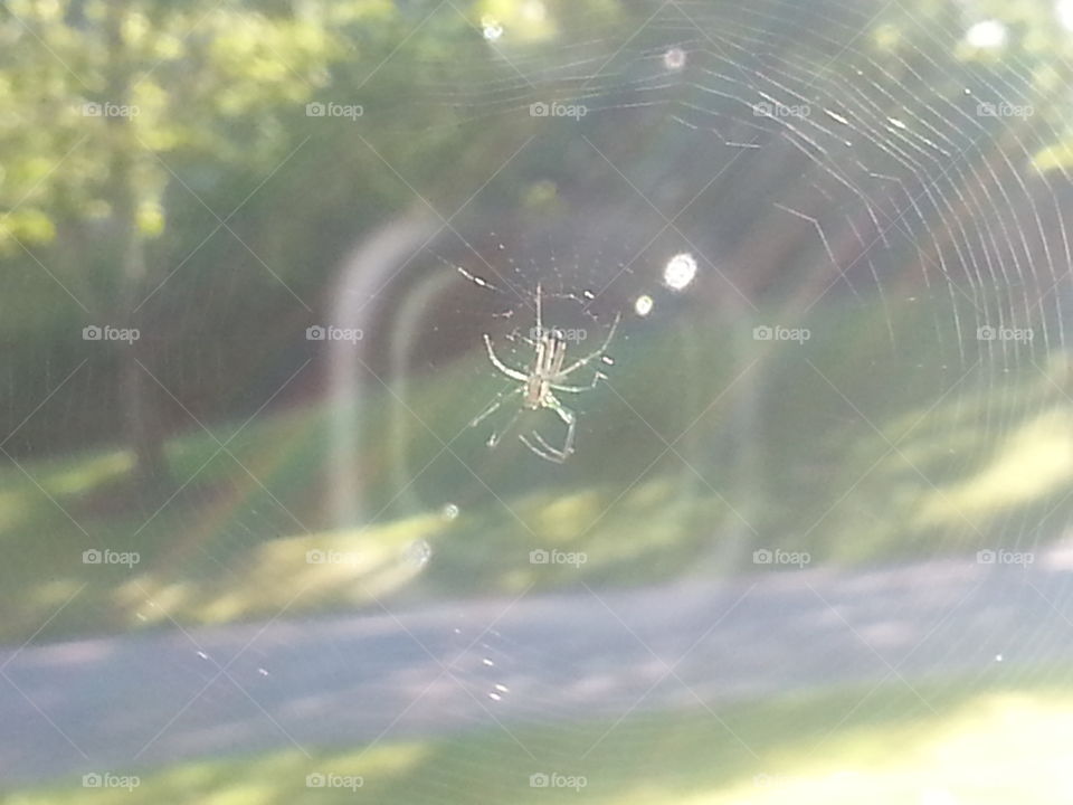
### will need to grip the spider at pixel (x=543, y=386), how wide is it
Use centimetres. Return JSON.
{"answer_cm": 1.5}

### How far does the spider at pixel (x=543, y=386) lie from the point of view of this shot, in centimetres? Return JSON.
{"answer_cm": 20.4}

